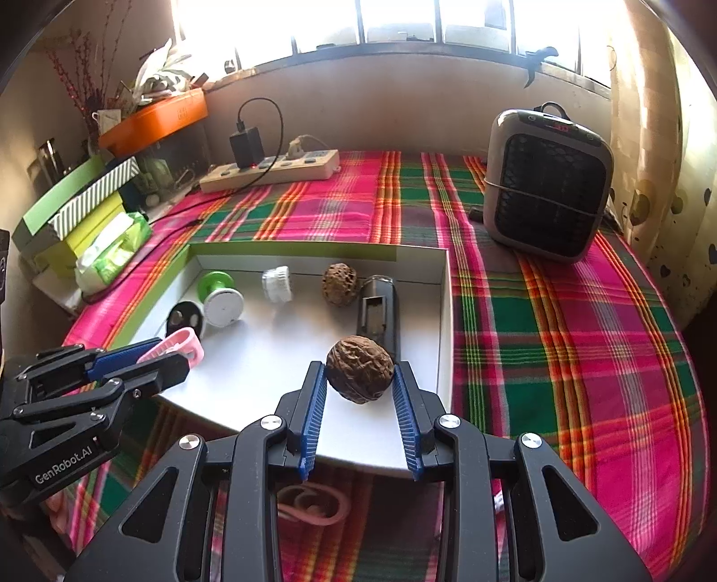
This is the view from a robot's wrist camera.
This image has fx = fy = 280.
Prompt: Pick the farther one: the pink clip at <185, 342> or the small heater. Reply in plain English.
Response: Looks like the small heater.

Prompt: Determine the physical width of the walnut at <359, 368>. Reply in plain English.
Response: The walnut at <359, 368>: about 2.9 cm.

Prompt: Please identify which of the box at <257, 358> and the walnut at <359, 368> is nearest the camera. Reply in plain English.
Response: It looks like the walnut is nearer.

